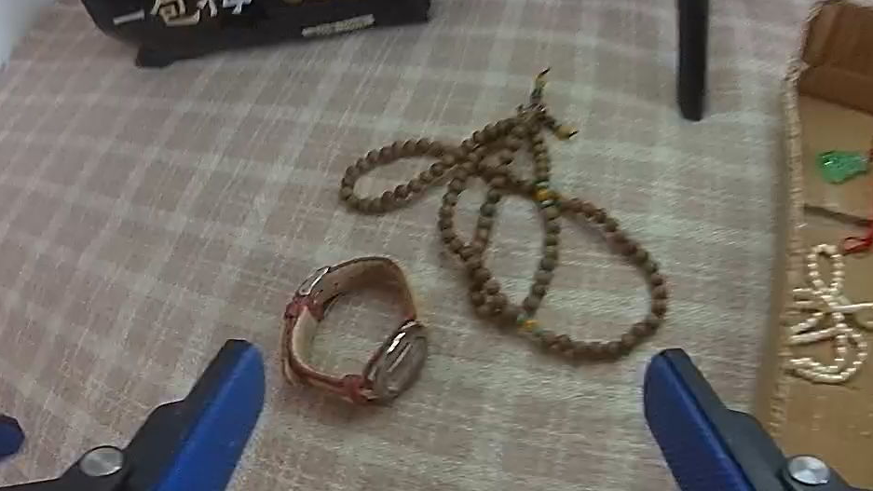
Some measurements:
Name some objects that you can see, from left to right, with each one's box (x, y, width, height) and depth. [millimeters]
brown leather wristwatch: [281, 256, 148, 147], 208 mm
brown wooden bead necklace: [340, 71, 328, 288], 262 mm
green pendant: [818, 150, 52, 34], 233 mm

